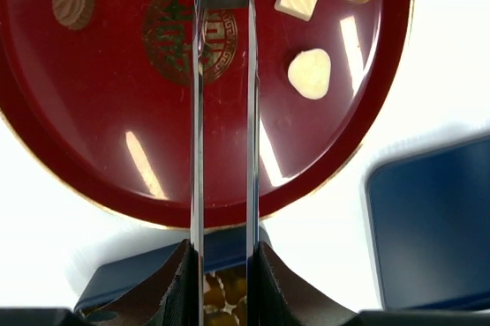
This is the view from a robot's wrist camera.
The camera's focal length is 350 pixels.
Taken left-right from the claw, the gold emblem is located 4.2 cm left.
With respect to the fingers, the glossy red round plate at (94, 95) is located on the left.
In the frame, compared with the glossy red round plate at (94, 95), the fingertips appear lower.
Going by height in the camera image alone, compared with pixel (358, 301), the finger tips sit higher.
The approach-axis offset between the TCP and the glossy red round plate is 15.9 cm.
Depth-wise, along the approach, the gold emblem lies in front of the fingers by 17.9 cm.
